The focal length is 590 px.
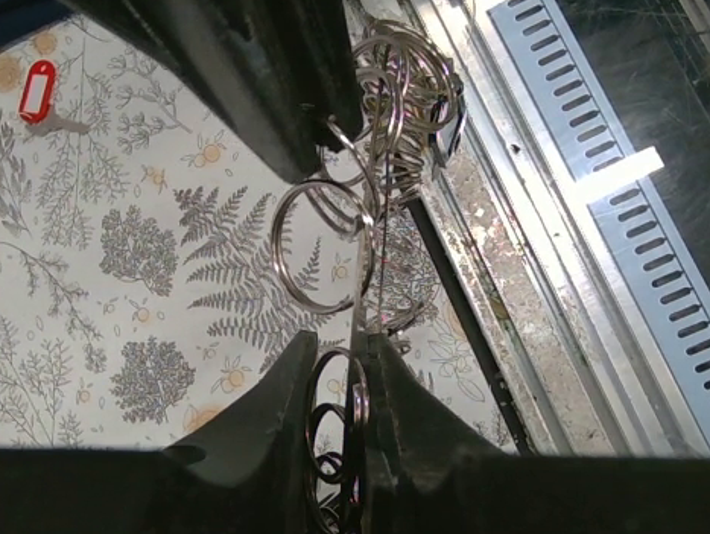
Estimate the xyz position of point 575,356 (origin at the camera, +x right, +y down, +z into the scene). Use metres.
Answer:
(0.132, 0.054, 0.355)

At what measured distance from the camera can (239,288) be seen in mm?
398

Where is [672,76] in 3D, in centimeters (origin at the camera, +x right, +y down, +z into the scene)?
(19.3, -11.5, 35.9)

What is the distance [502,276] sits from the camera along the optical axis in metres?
0.367

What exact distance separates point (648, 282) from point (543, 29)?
171 mm

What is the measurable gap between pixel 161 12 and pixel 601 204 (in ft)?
1.088

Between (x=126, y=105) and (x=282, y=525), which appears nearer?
(x=282, y=525)

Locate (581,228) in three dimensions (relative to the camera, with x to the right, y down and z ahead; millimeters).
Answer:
(138, -23, 360)

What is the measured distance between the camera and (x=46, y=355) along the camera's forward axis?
419 mm

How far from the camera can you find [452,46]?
1.267 ft

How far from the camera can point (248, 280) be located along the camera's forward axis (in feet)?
1.302

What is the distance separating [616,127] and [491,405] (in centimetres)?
18.7

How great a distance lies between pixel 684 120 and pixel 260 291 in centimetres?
28.4

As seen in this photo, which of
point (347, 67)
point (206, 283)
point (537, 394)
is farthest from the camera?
point (206, 283)

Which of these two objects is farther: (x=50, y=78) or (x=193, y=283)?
(x=50, y=78)

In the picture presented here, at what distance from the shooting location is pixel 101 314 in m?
0.414

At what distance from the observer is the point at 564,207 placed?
0.364 metres

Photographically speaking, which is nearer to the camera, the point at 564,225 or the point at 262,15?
the point at 262,15

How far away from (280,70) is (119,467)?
0.060 meters

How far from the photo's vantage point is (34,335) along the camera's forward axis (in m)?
0.422

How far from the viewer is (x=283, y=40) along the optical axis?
7.8 cm

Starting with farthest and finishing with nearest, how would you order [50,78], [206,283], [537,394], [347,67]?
1. [50,78]
2. [206,283]
3. [537,394]
4. [347,67]

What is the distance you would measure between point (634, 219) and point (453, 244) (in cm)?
10.9
